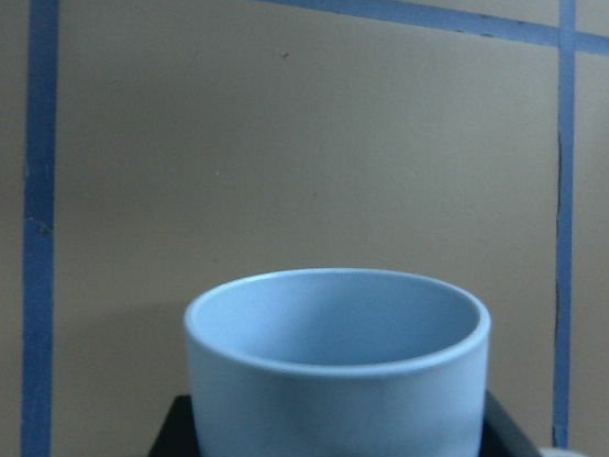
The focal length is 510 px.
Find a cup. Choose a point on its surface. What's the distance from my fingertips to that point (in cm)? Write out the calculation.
Where the fingertips would meet: at (330, 412), depth ≈ 16.0 cm
Cup: at (338, 378), depth ≈ 13.6 cm
Forward = object depth - fingertip depth = 13.6 - 16.0 = -2.4 cm
Right of the fingertips ≈ 0.0 cm
Down from the fingertips ≈ -1.8 cm
Total distance = sqrt(forward^2 + right^2 + down^2) = sqrt((-2.4)^2 + 0.0^2 + (-1.8)^2) = 3.0 cm
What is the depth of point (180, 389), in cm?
20.3
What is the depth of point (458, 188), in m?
0.241
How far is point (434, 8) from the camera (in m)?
0.238
